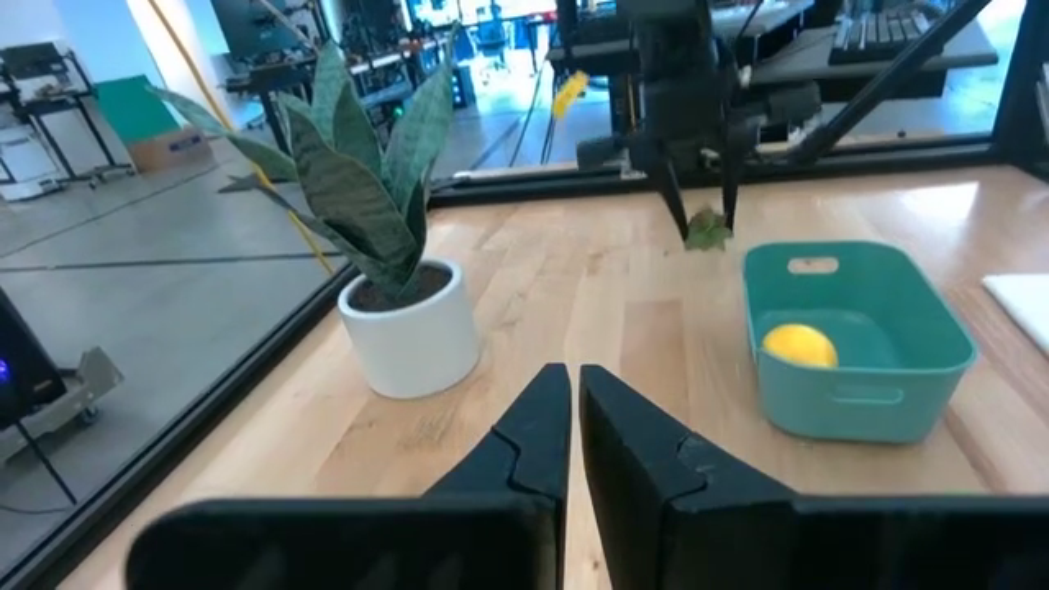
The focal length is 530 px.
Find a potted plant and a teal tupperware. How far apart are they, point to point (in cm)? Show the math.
Potted plant: at (405, 312), depth ≈ 36.1 cm
Teal tupperware: at (846, 287), depth ≈ 38.8 cm
Gap across the image ≈ 31.8 cm
Depth gap = 38.8 − 36.1 = 2.7 cm
Total distance = √(gap across the image² + depth gap²) = √(31.8² + 2.7²) = 31.9 cm
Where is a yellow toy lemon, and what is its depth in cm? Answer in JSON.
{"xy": [795, 341], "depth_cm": 31.8}
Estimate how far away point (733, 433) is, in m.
0.32
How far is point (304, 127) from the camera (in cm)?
27.0
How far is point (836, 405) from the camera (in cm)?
28.0
